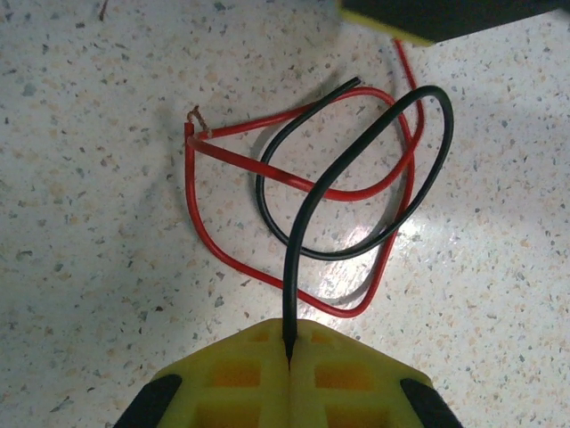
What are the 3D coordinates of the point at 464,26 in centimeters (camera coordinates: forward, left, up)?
(9.8, -5.1, 5.4)

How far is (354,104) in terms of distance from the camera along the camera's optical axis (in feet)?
0.479

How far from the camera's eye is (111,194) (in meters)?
0.118

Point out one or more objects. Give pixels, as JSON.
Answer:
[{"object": "black cable", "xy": [356, 152]}]

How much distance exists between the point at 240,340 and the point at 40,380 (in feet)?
0.266

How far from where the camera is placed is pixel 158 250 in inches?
4.82

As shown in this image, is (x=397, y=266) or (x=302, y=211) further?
(x=397, y=266)

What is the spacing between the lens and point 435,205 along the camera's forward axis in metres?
0.158

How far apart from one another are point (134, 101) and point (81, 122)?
1.9 cm

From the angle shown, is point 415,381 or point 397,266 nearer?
point 415,381

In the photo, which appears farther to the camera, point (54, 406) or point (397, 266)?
point (397, 266)

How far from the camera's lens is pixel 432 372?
0.157 metres

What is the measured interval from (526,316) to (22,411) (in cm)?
21.7

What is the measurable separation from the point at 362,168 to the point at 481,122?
7.0cm

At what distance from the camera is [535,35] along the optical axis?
178 millimetres

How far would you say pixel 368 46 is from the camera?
0.148 meters

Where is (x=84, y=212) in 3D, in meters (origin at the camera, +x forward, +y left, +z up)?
(0.116, 0.067, 0.000)

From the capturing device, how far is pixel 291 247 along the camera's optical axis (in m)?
0.080
